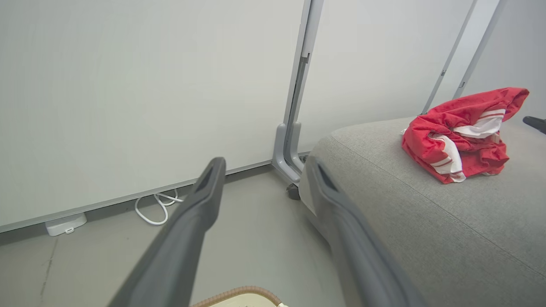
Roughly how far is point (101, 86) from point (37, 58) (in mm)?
115

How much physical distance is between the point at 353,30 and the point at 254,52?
0.412 m

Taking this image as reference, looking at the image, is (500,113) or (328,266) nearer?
(500,113)

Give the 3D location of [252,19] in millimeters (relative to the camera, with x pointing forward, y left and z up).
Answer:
(574, 57, 373)

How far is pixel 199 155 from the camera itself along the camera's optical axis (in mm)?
698

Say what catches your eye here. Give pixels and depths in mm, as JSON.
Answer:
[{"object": "grey metal posts", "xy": [446, 63], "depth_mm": 1204}]

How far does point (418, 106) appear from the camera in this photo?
1302mm

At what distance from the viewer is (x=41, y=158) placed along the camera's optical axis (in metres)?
0.469

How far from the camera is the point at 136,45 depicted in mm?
465

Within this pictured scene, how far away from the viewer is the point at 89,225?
0.612 m

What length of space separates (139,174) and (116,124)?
0.165m

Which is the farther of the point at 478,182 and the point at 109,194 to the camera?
the point at 109,194

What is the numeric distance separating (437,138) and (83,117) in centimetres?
77.7

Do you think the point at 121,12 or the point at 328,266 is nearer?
the point at 121,12

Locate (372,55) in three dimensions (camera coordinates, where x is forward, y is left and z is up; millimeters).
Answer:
(883, -420, 417)

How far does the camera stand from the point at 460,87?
1.205m

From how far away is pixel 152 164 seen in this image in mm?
627

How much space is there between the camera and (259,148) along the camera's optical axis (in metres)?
0.831
